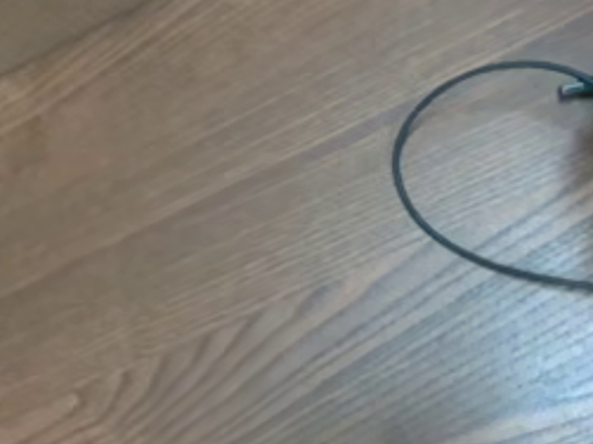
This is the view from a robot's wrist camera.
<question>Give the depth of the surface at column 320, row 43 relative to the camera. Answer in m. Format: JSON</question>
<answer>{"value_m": 0.547}</answer>
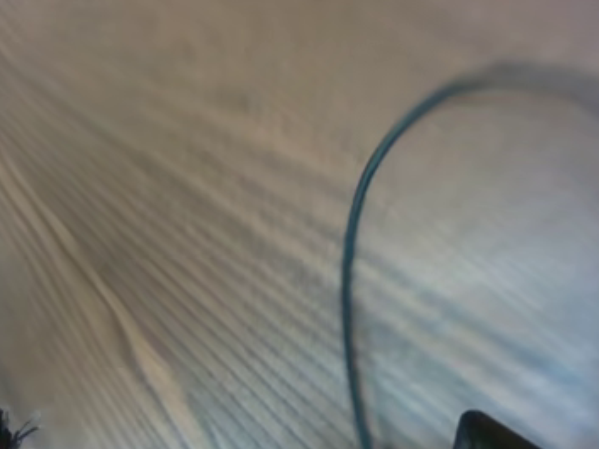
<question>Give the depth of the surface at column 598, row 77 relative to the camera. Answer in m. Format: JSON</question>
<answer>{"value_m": 0.249}</answer>
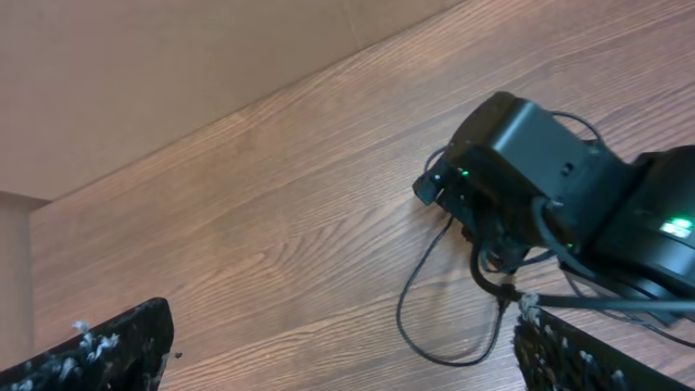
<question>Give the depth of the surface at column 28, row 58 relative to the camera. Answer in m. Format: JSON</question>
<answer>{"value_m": 0.420}</answer>
